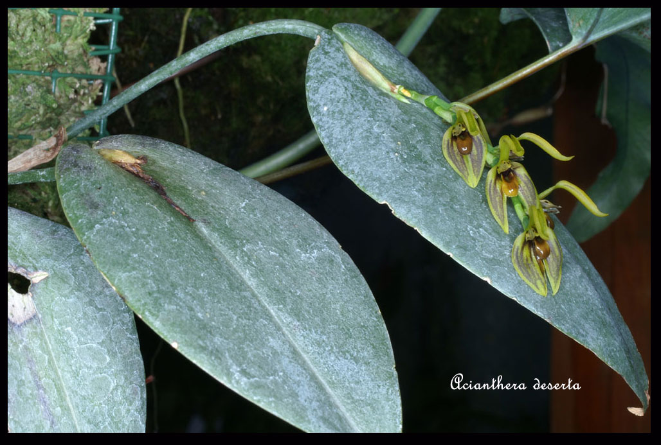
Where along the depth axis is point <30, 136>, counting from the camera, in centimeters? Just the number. 16.6
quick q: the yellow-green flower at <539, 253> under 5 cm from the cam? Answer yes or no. No.
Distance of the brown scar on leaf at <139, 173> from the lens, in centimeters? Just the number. 13.0
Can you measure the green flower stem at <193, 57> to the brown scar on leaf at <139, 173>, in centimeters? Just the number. 2.6
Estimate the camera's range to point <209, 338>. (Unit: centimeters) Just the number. 10.6
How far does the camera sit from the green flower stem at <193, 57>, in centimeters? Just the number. 13.5
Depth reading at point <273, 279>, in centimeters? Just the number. 11.8
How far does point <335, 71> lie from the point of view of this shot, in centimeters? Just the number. 12.6
